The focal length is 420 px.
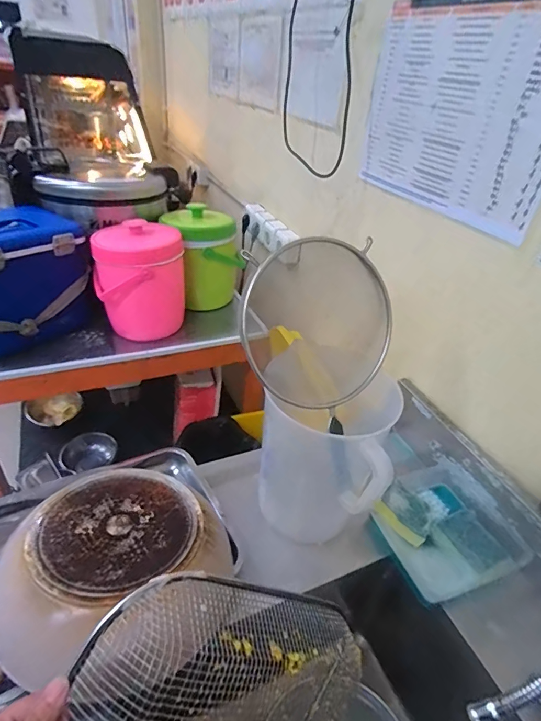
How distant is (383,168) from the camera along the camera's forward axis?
32.66 inches

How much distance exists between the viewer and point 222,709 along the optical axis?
50.4 centimetres

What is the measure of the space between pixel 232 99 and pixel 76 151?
64.7 cm

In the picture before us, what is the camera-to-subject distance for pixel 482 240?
26.00 inches

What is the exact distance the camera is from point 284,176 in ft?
4.245

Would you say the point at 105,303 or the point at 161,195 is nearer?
the point at 105,303

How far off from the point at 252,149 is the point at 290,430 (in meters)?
1.136

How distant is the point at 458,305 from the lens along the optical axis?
723mm

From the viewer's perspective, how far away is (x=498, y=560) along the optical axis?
25.33 inches

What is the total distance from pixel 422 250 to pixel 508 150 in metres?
0.202

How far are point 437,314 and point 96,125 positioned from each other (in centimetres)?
147.2

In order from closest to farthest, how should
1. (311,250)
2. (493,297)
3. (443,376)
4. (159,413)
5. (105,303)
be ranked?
(493,297) → (443,376) → (105,303) → (311,250) → (159,413)

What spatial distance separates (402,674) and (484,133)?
91.6 cm

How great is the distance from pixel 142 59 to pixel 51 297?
5.275 ft

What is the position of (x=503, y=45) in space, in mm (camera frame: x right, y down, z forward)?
(316, -427, 569)

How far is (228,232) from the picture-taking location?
1.186 meters

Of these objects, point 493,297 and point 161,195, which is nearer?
point 493,297

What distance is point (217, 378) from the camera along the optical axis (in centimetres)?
134.5

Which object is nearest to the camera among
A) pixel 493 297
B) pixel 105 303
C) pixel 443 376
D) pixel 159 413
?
pixel 493 297

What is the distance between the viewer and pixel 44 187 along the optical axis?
1063 mm

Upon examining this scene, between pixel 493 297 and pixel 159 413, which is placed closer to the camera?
pixel 493 297

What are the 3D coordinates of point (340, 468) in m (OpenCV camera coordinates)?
(0.099, 0.153, 0.594)

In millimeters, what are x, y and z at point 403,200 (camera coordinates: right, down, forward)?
(246, -296, 776)
